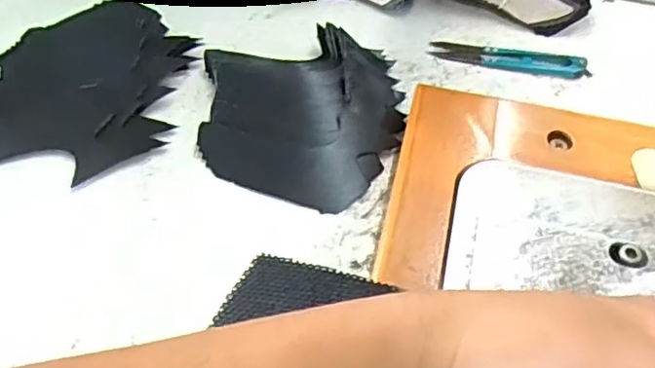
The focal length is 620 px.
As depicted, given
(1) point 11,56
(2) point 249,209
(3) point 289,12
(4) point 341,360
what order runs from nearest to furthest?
1. (4) point 341,360
2. (2) point 249,209
3. (1) point 11,56
4. (3) point 289,12

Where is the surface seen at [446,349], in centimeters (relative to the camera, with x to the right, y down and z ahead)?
(3.0, 4.2, 15.6)

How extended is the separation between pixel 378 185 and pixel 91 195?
6.06 inches

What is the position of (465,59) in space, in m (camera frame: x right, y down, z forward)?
(0.094, -0.085, 0.422)

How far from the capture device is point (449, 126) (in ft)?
1.11

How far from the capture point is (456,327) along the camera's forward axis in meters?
0.16

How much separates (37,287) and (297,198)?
0.13 metres

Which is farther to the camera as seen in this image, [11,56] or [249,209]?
[11,56]

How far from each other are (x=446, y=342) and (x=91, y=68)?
0.30m

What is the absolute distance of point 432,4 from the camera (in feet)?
1.53

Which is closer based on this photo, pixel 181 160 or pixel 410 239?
pixel 410 239

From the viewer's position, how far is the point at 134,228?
31.5cm

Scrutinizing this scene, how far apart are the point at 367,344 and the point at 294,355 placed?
19 millimetres

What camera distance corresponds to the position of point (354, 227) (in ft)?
1.06

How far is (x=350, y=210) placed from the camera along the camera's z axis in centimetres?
33.1

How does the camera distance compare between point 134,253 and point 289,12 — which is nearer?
point 134,253

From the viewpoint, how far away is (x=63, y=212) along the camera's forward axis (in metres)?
0.32

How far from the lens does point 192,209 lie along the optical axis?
325 mm

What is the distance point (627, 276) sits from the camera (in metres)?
0.28

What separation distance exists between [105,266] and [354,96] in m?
0.17

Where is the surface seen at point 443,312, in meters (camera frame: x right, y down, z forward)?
(0.030, 0.034, 0.162)

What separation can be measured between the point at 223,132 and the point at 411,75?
0.443ft

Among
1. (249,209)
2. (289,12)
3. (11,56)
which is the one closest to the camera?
(249,209)
